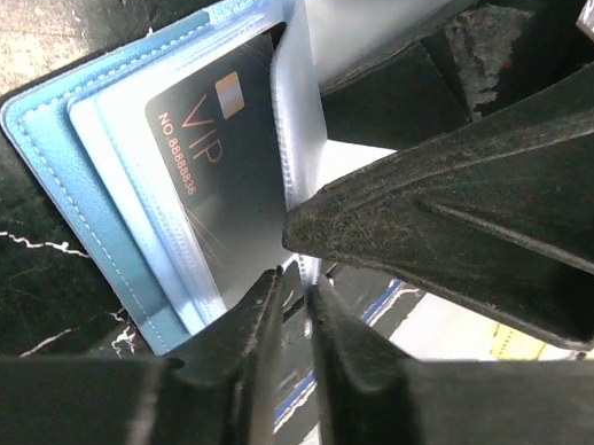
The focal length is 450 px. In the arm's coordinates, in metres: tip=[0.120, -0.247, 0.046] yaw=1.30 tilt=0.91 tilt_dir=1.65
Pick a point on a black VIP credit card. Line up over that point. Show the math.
Black VIP credit card: at (212, 123)
Going straight down, the gripper lands at: (231, 246)
Offset right in the picture ≈ -0.003 m
Offset up in the picture ≈ 0.049 m
Picture right, in the arm's axes = (cos(yaw), sin(yaw)) = (cos(1.30), sin(1.30)) = (0.267, 0.964)
Picture up, in the arm's axes = (-sin(yaw), cos(yaw)) = (-0.964, 0.267)
Move = offset right · picture right + offset up · picture up = -0.003 · (0.267, 0.964) + 0.049 · (-0.964, 0.267) = (-0.048, 0.010) m
Goal = tip + move = (0.120, -0.247) + (-0.048, 0.010) = (0.072, -0.237) m
Length of the move = √((-0.048)² + 0.010²) = 0.049 m
Lined up before moving (within 0.02 m)? 0.049 ≥ 0.02, so no
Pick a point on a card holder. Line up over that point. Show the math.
Card holder: at (77, 129)
Going straight down, the gripper lands at: (231, 246)
Offset right in the picture ≈ -0.043 m
Offset up in the picture ≈ 0.061 m
Picture right, in the arm's axes = (cos(yaw), sin(yaw)) = (cos(1.30), sin(1.30)) = (0.267, 0.964)
Picture up, in the arm's axes = (-sin(yaw), cos(yaw)) = (-0.964, 0.267)
Move = offset right · picture right + offset up · picture up = -0.043 · (0.267, 0.964) + 0.061 · (-0.964, 0.267) = (-0.070, -0.025) m
Goal = tip + move = (0.120, -0.247) + (-0.070, -0.025) = (0.050, -0.272) m
Length of the move = √((-0.070)² + (-0.025)²) = 0.074 m
Lined up before moving (within 0.02 m)? 0.074 ≥ 0.02, so no
